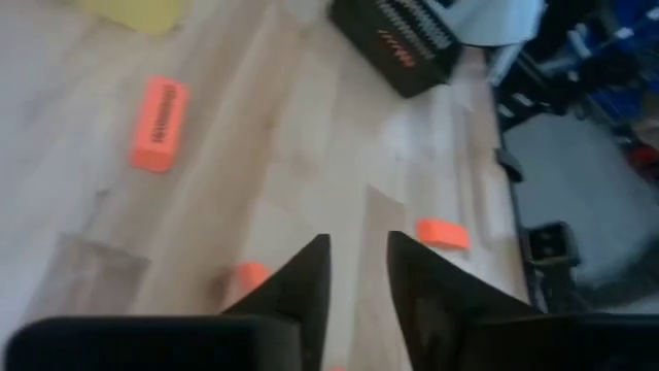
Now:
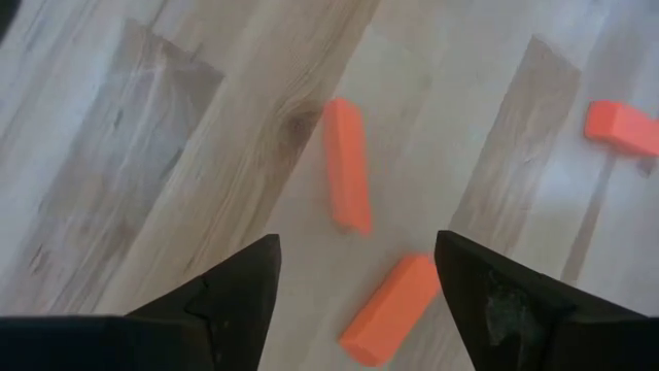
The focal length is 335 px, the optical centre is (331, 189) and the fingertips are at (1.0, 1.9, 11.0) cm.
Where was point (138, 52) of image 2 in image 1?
[72, 257]
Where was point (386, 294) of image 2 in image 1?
out of view
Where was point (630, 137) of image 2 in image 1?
[447, 239]
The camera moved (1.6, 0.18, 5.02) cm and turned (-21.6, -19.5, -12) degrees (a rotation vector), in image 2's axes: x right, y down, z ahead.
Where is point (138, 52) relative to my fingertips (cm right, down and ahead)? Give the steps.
In image 1: (72, 257)
Lens distortion: small
Corrected for the turn = (72, 257) rotated by (21.6, 19.5, 12) degrees = (223, 92)
Shift in x = 223 - 138 = 85 px
Pixels from centre = 223 - 331 = -108 px
Depth = (focal length * move right - pixels from centre * move ahead) / shift = (335 * 1.6 - (-108) * 5.02) / 85 = (536 - (-542.16)) / 85 = 1078.16 / 85 = 12.7 cm
Right of the camera = (x - centre x) * depth / focal length = (138 - 331) * 12.7 / 335 = -7.3 cm
Down from the camera = (y - centre y) * depth / focal length = (52 - 189) * 12.7 / 335 = -5.2 cm
Offset = (right, down, depth) - fingertips = (-7.3, -5.2, 12.7) - (1.0, 1.9, 11.0) = (-8.3, -7.1, 1.7) cm
Between the fingers? no
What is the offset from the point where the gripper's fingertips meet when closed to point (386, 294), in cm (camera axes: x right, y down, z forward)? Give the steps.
In image 1: out of view, so can't triangulate
Estimated depth: about 15.7 cm
Right of the camera = (x - centre x) * depth / focal length = (386 - 331) * 15.7 / 335 = 2.6 cm
Down from the camera = (y - centre y) * depth / focal length = (294 - 189) * 15.7 / 335 = 4.9 cm
Offset = (right, down, depth) - fingertips = (2.6, 4.9, 15.7) - (1.0, 1.9, 11.0) = (1.6, 3.0, 4.7) cm
Between the fingers? no
